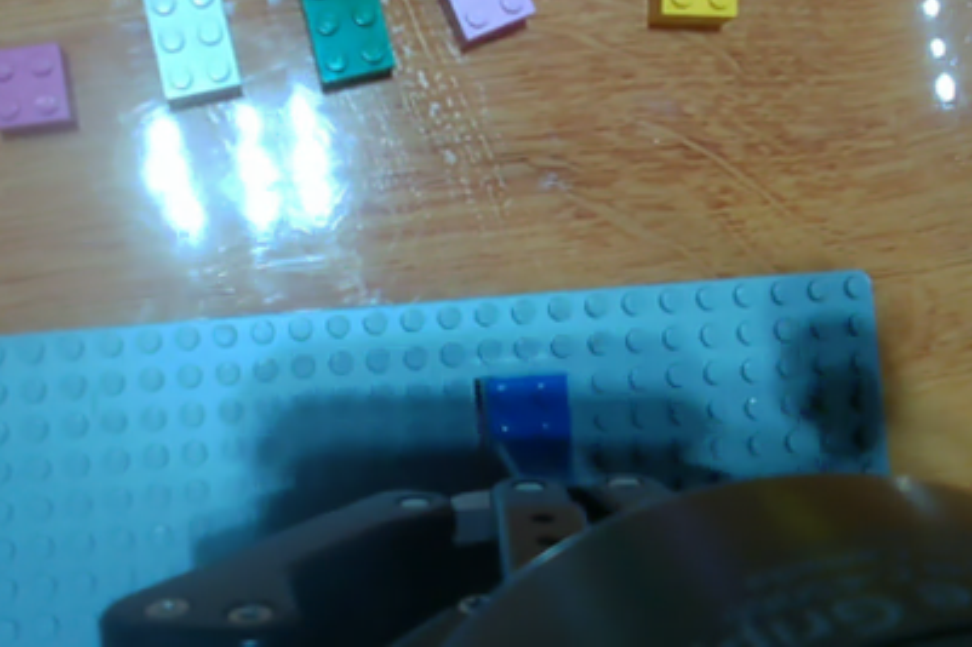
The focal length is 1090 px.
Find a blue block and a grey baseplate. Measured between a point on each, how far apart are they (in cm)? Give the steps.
Blue block: at (522, 410), depth ≈ 22.1 cm
Grey baseplate: at (44, 454), depth ≈ 22.6 cm
Difference across the image ≈ 9.8 cm
Depth difference = 22.6 − 22.1 = 0.5 cm
Distance = √(difference across the image² + depth difference²) = √(9.8² + 0.5²) = 9.8 cm
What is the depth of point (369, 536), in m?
0.127
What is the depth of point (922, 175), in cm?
24.4
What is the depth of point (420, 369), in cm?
23.2
